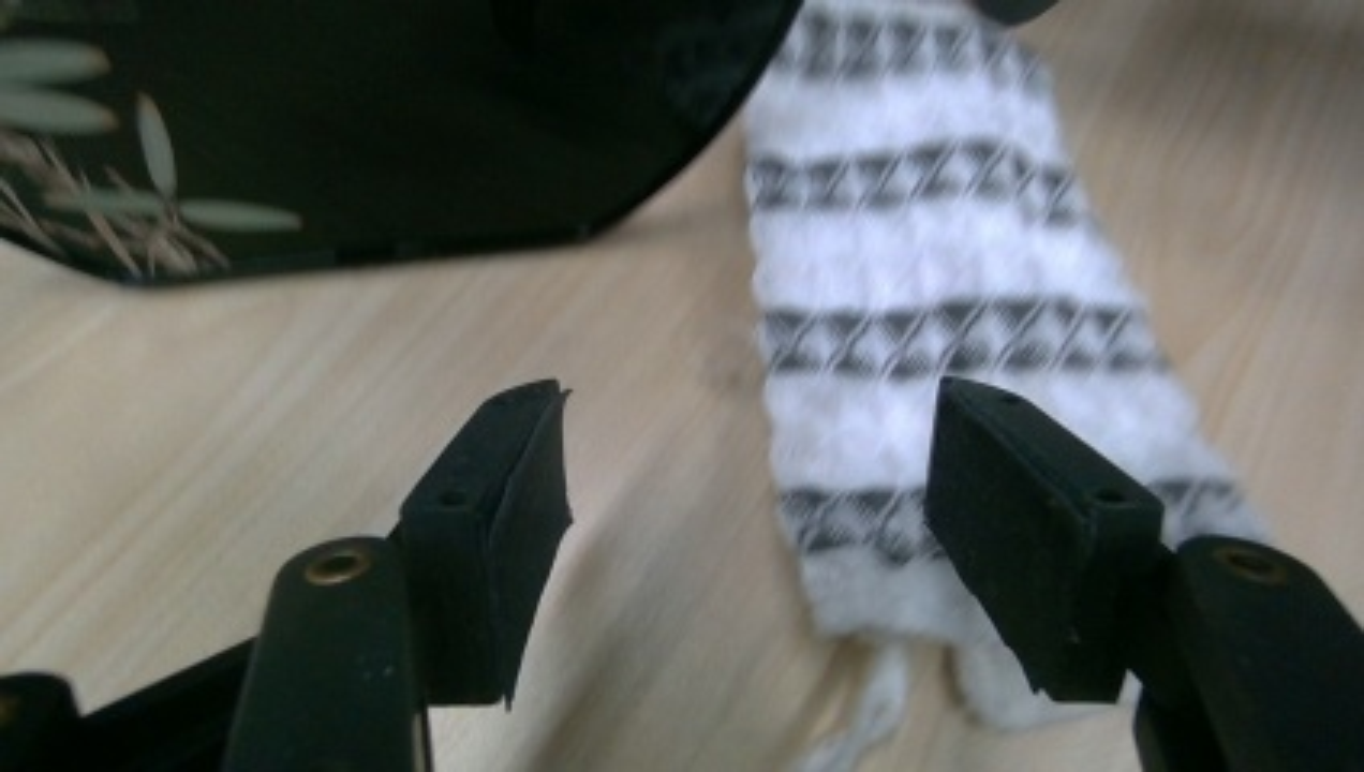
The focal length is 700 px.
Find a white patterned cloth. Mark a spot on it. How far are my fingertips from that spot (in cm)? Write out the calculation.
Where the fingertips would meet: pixel (741, 432), depth ≈ 11.4 cm
White patterned cloth: pixel (940, 265), depth ≈ 15.5 cm
Forward = object depth - fingertip depth = 15.5 - 11.4 = 4.1 cm
Right of the fingertips ≈ 4.8 cm
Down from the fingertips ≈ -3.4 cm
Total distance = √(forward² + right² + down²) = √(4.1² + 4.8² + (-3.4)²) = 7.2 cm
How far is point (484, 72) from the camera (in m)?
0.12
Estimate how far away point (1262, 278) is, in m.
0.17
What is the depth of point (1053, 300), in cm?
14.6
